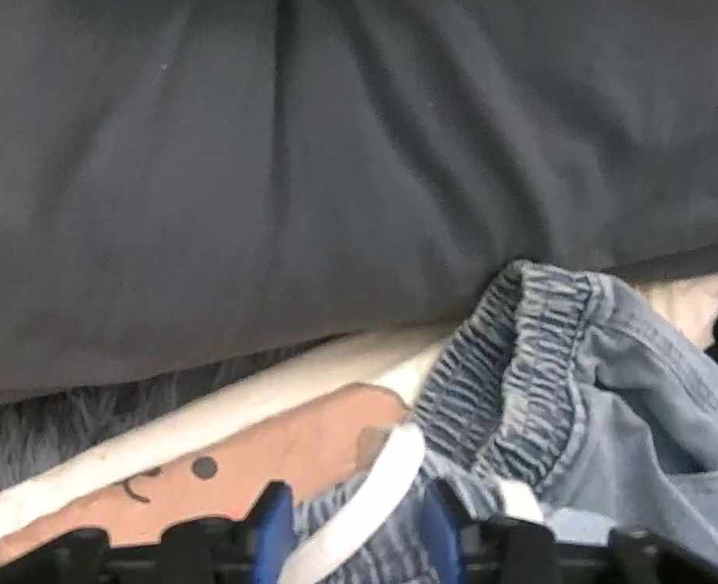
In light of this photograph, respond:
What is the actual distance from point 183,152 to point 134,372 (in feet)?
0.285

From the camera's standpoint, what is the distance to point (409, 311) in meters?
0.268

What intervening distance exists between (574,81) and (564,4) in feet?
0.115

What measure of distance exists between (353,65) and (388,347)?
0.518 feet

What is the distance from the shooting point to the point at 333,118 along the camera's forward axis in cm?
18.2

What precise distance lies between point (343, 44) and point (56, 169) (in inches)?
3.64

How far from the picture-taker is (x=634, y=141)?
0.244 metres

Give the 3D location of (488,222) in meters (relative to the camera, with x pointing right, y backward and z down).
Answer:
(0.054, -0.239, -0.030)

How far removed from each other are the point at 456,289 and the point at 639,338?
0.317ft

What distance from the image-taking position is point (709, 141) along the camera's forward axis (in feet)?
0.858

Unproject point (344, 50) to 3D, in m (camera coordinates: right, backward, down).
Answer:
(-0.005, -0.171, -0.076)

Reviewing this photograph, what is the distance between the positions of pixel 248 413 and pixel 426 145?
140 millimetres

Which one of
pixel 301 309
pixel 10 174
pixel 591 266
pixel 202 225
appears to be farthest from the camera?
pixel 591 266

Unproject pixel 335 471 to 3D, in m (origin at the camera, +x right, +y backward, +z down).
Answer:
(-0.011, -0.246, 0.079)

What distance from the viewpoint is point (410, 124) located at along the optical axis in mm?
193

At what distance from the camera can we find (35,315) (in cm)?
15.8

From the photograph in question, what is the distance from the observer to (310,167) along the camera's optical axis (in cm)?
18.7

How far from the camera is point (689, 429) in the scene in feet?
0.854

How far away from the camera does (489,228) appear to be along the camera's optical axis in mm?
242

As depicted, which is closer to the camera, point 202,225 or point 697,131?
point 202,225

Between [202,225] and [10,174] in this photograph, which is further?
[202,225]

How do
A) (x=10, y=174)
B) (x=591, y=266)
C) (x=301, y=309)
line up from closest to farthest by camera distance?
(x=10, y=174) → (x=301, y=309) → (x=591, y=266)
